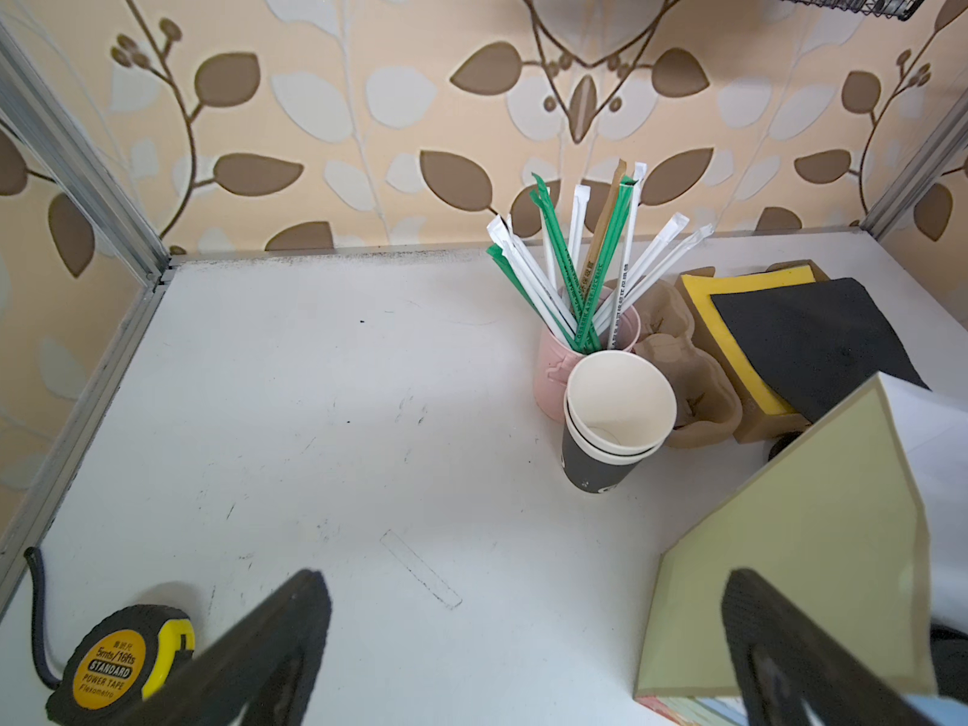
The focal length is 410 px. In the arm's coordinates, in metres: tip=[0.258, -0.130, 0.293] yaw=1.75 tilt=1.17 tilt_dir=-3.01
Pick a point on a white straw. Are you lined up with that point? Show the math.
White straw: at (633, 278)
Where the gripper would land if lowered vertically: (485, 690)
Error right in the image ~ 0.119 m
Error up in the image ~ 0.288 m
Image right, in the arm's axes = (cos(yaw), sin(yaw)) = (cos(1.75), sin(1.75)) = (-0.178, 0.984)
Image up, in the arm's axes = (-sin(yaw), cos(yaw)) = (-0.984, -0.178)
Move = error right * image right + error up * image up = 0.119 * (-0.178, 0.984) + 0.288 * (-0.984, -0.178) = (-0.305, 0.066) m
Goal = tip + move = (0.258, -0.130) + (-0.305, 0.066) = (-0.047, -0.064) m
Distance to move = sqrt((-0.305)**2 + 0.066**2) = 0.312 m
Lined up (within 0.02 m)? 0.312 >= 0.02, so no
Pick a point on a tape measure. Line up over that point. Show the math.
Tape measure: at (140, 644)
Where the gripper would land if lowered vertically: (485, 690)
Error right in the image ~ -0.243 m
Error up in the image ~ 0.024 m
Image right, in the arm's axes = (cos(yaw), sin(yaw)) = (cos(1.75), sin(1.75)) = (-0.178, 0.984)
Image up, in the arm's axes = (-sin(yaw), cos(yaw)) = (-0.984, -0.178)
Move = error right * image right + error up * image up = -0.243 * (-0.178, 0.984) + 0.024 * (-0.984, -0.178) = (0.020, -0.243) m
Goal = tip + move = (0.258, -0.130) + (0.020, -0.243) = (0.278, -0.373) m
Distance to move = sqrt(0.020**2 + (-0.243)**2) = 0.244 m
Lined up before the move (within 0.02 m)? 0.244 >= 0.02, so no
